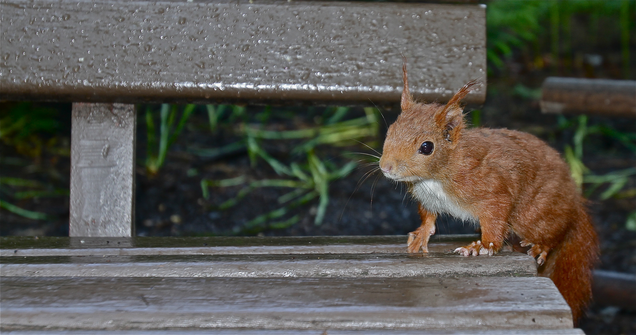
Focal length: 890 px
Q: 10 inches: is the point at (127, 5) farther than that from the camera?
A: Yes.
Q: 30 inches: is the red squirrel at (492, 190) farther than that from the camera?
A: No.
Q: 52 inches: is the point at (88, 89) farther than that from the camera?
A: No.
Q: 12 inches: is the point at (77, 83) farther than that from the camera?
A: Yes.
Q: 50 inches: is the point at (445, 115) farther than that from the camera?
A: No.
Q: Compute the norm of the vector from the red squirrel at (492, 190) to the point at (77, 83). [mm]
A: 291 millimetres.
